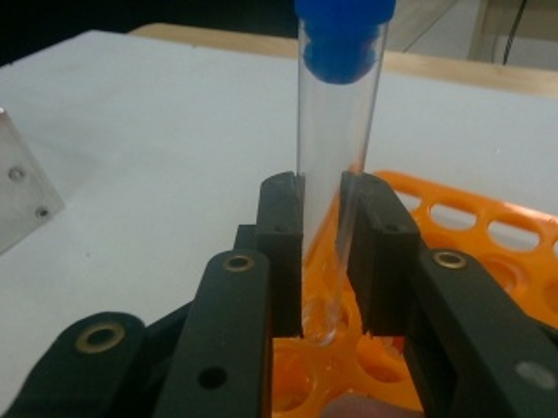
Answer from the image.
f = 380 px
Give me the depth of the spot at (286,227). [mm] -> Approx. 80mm.
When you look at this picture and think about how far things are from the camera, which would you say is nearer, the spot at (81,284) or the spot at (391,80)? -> The spot at (81,284).
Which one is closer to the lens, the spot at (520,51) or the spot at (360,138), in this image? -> The spot at (360,138).
